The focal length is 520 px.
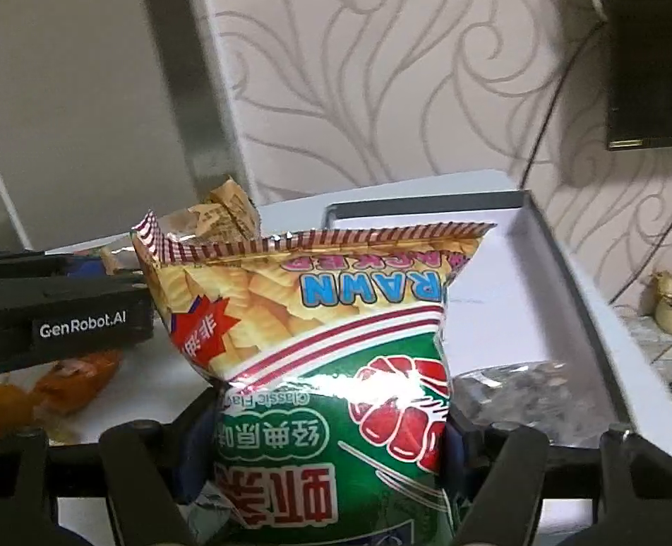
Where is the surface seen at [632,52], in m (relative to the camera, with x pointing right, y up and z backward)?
(0.342, 0.252, -0.499)

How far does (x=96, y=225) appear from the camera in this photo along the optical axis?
2.110ft

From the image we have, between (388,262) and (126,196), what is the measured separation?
57.2 centimetres

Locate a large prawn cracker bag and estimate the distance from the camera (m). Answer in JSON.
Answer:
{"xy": [327, 342], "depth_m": 0.115}

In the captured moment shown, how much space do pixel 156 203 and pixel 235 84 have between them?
0.577ft

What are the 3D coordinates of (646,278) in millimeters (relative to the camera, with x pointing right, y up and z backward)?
(520, -9, -777)

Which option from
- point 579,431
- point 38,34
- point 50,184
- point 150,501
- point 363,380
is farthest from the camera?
point 50,184

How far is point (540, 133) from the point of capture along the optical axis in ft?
2.11

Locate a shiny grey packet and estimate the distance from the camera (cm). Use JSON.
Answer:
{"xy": [531, 392], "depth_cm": 25.2}

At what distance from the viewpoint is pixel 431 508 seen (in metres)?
0.11

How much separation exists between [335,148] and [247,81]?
0.14m

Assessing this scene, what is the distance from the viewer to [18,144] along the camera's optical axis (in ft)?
1.88

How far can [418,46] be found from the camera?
1.910 ft

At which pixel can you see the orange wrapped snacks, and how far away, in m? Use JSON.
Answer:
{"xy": [65, 384], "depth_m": 0.327}

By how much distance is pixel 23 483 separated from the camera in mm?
66

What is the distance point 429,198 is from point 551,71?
0.32 metres

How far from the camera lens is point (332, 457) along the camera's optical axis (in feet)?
0.35

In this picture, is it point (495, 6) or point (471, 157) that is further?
point (471, 157)

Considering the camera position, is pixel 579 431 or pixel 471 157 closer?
pixel 579 431

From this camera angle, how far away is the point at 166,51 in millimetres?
520
